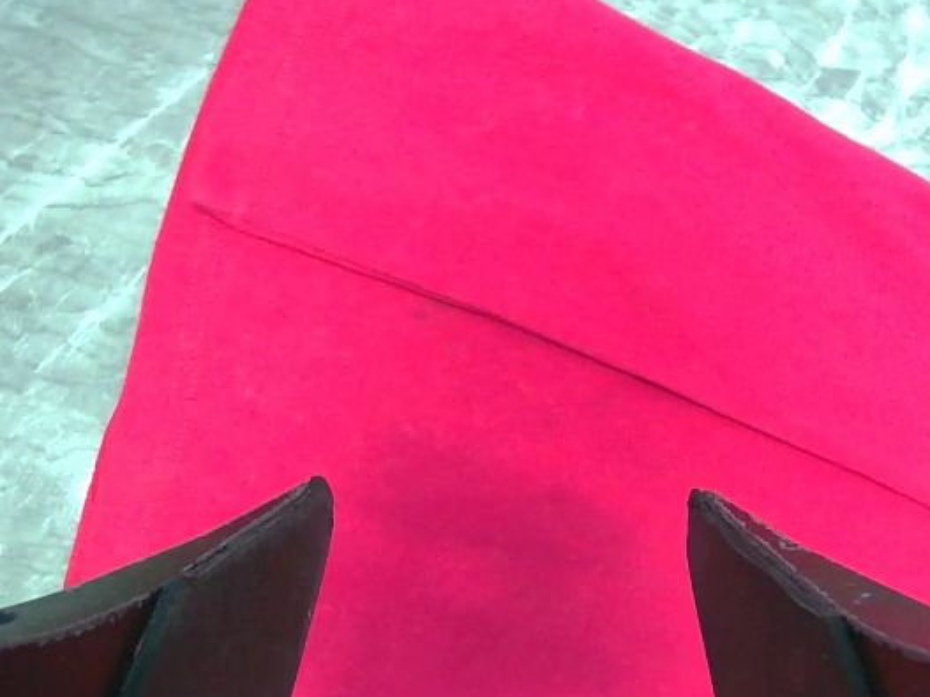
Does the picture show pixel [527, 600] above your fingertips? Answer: no
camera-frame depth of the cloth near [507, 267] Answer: 26.4 cm
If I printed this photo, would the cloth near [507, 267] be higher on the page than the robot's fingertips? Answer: yes
